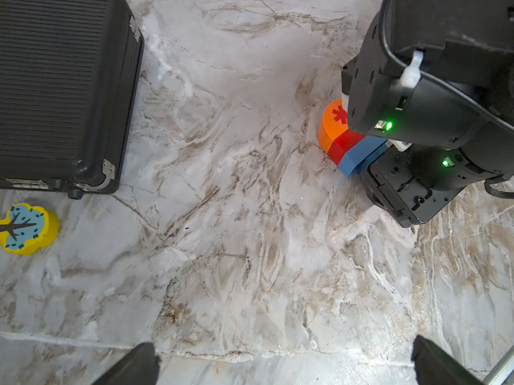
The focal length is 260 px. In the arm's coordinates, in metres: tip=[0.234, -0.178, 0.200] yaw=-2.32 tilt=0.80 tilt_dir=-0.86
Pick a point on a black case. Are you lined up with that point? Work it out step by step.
Black case: pixel (30, 54)
Spot straight below the gripper: (265, 319)
Error right in the picture ≈ -0.243 m
Error up in the picture ≈ 0.239 m
Picture right, in the arm's axes = (cos(yaw), sin(yaw)) = (cos(-2.32), sin(-2.32)) = (-0.681, -0.732)
Picture up, in the arm's axes = (-sin(yaw), cos(yaw)) = (0.732, -0.681)
Move = error right × picture right + error up × picture up = -0.243 × (-0.681, -0.732) + 0.239 × (0.732, -0.681) = (0.340, 0.015) m
Goal = tip + move = (0.234, -0.178) + (0.340, 0.015) = (0.574, -0.163) m
Length of the move = √(0.340² + 0.015²) = 0.340 m
Lined up (within 0.02 m)? 0.340 ≥ 0.02, so no
